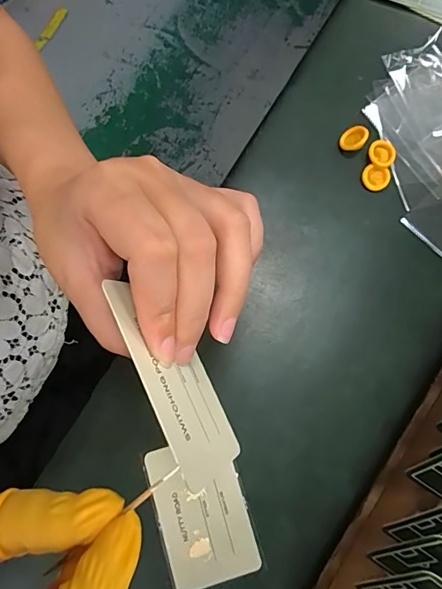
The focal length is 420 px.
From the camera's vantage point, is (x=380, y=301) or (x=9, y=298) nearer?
(x=380, y=301)

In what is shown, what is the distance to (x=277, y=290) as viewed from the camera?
0.959 feet

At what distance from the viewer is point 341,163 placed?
311mm

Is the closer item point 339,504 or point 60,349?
point 339,504

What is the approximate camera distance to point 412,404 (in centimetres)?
27.5

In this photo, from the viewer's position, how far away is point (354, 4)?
33.8 cm

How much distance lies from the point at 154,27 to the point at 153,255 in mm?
1336

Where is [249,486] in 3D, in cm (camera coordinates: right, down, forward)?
(1.8, 12.2, 26.4)

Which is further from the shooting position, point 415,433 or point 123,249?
point 415,433

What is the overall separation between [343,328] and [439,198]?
121 millimetres

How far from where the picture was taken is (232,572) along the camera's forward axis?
0.834 feet

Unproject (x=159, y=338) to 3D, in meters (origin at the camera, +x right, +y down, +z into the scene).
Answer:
(-0.024, 0.017, 0.160)

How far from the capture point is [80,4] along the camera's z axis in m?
1.27

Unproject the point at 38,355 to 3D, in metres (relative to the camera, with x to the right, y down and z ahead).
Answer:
(-0.165, 0.055, 0.377)

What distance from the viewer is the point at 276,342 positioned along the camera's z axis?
28.5cm

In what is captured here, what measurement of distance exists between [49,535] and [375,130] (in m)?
0.32

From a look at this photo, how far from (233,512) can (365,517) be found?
79mm

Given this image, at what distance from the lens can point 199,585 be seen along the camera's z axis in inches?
9.95

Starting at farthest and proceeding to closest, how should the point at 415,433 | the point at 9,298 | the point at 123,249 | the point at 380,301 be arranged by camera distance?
1. the point at 9,298
2. the point at 380,301
3. the point at 415,433
4. the point at 123,249

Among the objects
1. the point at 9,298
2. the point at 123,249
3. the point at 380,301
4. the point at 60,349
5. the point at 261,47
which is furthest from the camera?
the point at 261,47

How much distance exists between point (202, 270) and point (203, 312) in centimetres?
1.8

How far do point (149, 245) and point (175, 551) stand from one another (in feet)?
0.69

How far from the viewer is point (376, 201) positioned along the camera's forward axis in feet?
1.00
